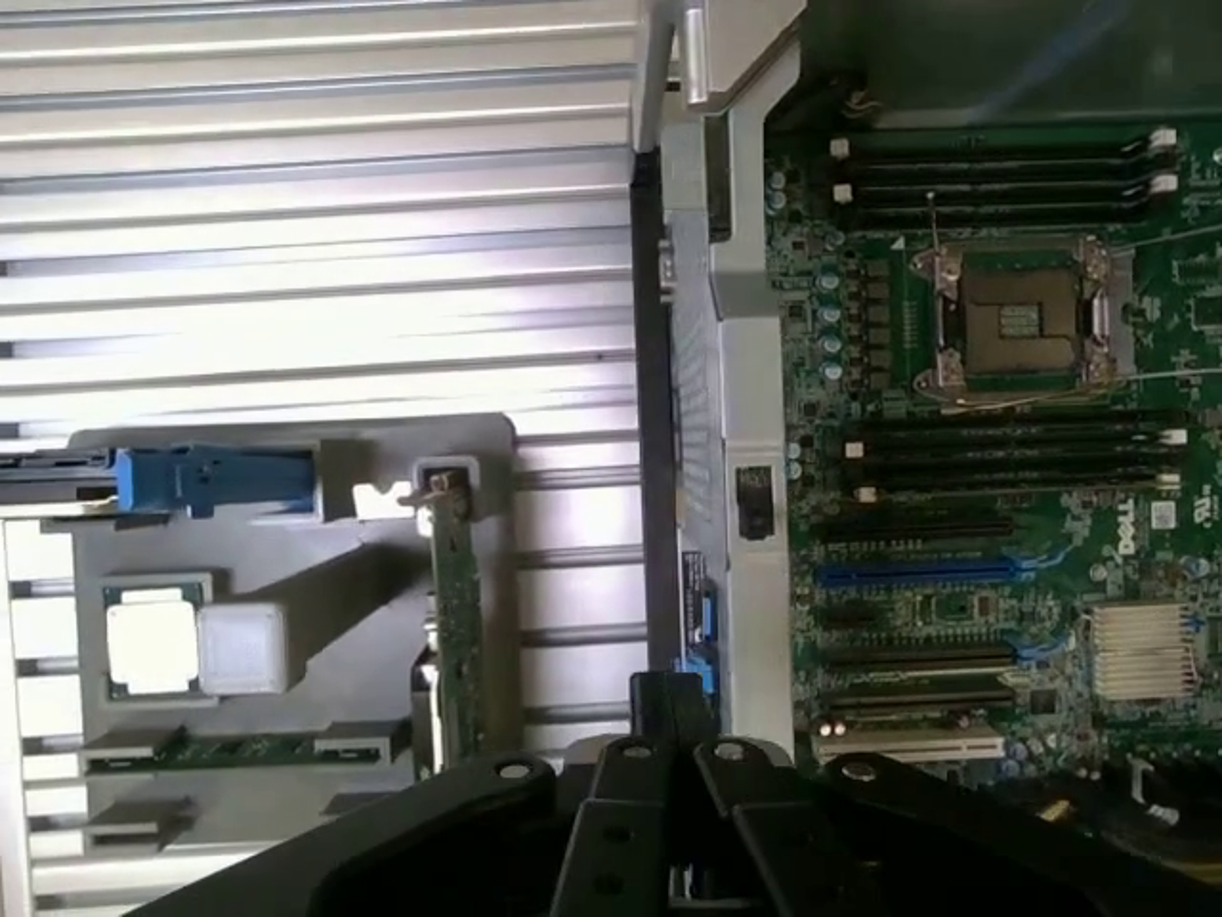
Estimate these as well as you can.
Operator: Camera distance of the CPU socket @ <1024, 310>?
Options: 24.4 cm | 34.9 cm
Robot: 34.9 cm
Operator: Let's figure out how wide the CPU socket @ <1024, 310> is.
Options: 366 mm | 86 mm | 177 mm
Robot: 86 mm
